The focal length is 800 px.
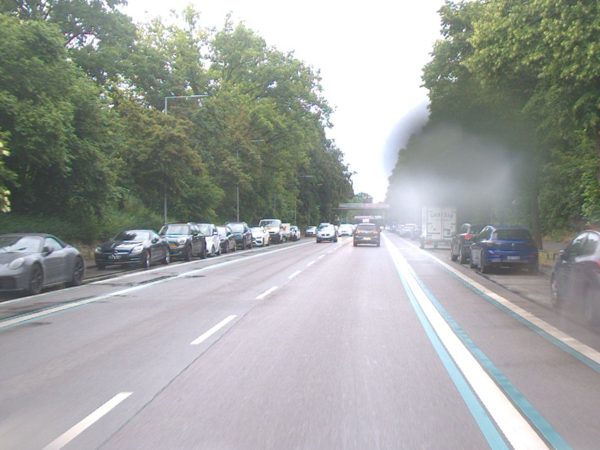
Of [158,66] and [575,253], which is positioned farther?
[158,66]

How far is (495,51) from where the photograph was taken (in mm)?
23806

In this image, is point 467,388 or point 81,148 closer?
point 467,388

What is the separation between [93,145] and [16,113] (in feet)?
19.5

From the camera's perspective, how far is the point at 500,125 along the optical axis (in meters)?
41.7

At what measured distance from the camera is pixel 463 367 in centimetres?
833

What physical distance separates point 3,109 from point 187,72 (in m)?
51.0

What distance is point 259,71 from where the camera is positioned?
246 ft

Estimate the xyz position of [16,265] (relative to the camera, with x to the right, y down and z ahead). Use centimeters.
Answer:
(-604, 82, 1772)

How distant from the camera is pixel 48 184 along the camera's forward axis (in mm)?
33316

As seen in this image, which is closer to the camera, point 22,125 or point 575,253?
point 575,253

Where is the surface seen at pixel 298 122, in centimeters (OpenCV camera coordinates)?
(-10, -948, 7770)

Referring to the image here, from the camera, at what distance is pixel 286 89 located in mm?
75337

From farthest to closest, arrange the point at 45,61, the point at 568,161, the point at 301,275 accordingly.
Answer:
the point at 568,161 → the point at 45,61 → the point at 301,275

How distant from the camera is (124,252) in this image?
1104 inches

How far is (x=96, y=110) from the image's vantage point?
3035cm

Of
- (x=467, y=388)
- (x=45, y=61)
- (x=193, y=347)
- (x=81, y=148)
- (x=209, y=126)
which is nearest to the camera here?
(x=467, y=388)

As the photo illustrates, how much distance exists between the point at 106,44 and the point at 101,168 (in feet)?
87.1

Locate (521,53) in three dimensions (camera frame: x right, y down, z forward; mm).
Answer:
(6688, -4961, 23602)

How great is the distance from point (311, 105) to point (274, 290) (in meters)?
59.5

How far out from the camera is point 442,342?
995 centimetres

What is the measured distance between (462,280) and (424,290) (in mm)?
3196

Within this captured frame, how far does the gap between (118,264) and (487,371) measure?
21.7 meters
